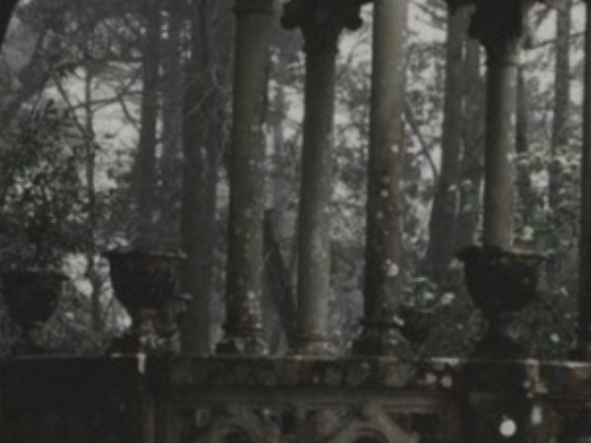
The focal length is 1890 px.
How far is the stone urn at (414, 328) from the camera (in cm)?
1159.4
